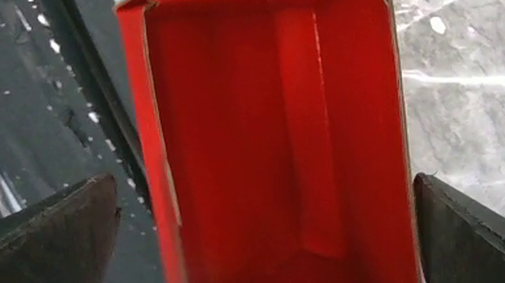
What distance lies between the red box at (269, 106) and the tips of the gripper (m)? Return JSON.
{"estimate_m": 0.070}
